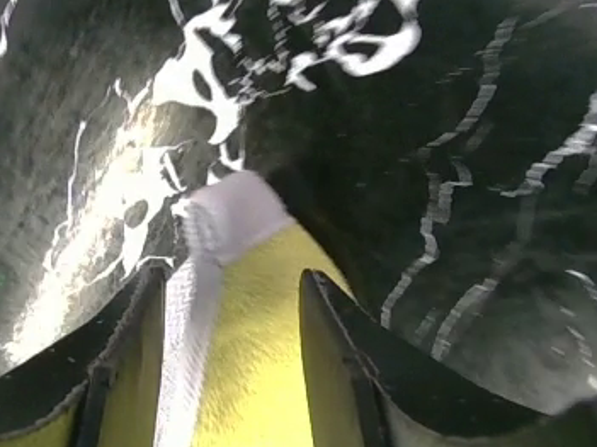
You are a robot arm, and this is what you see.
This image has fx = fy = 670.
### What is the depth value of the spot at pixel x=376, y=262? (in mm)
~190 mm

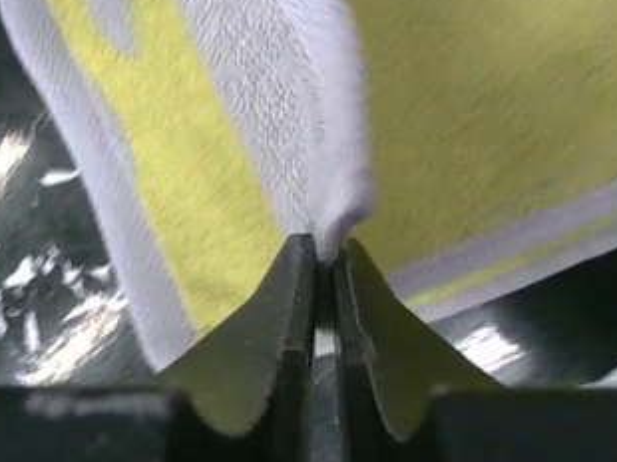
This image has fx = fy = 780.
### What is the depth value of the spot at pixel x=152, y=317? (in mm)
~237 mm

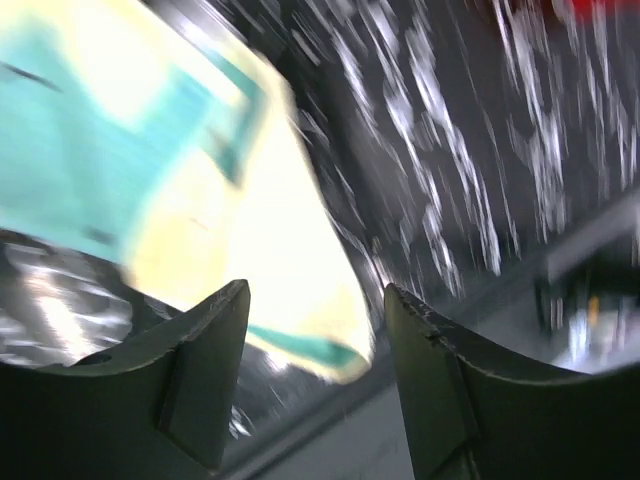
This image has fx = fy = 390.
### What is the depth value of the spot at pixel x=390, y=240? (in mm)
~355 mm

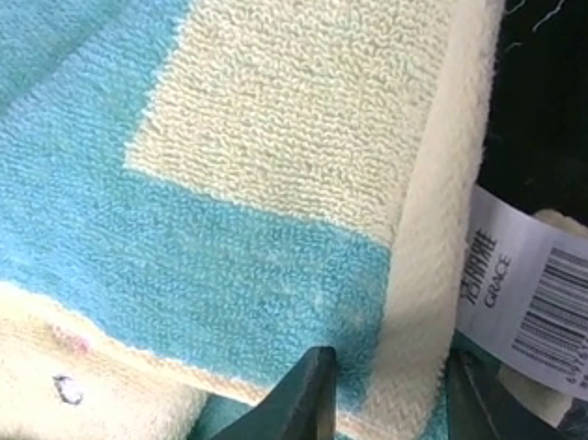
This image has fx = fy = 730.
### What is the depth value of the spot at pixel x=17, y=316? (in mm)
~191 mm

